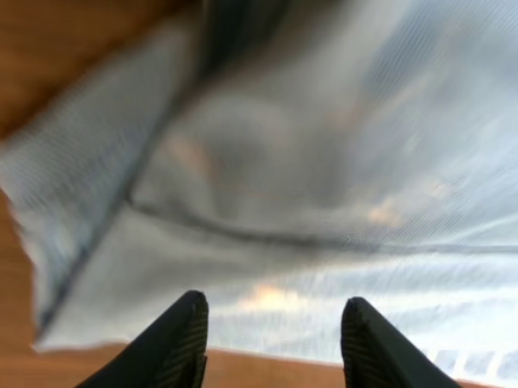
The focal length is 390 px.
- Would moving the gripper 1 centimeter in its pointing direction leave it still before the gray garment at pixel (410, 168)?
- yes
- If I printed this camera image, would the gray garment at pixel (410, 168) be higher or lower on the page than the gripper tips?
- higher
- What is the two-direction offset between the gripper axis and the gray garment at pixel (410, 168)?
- right 1.5 inches, then up 1.0 inches
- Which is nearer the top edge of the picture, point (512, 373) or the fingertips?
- the fingertips
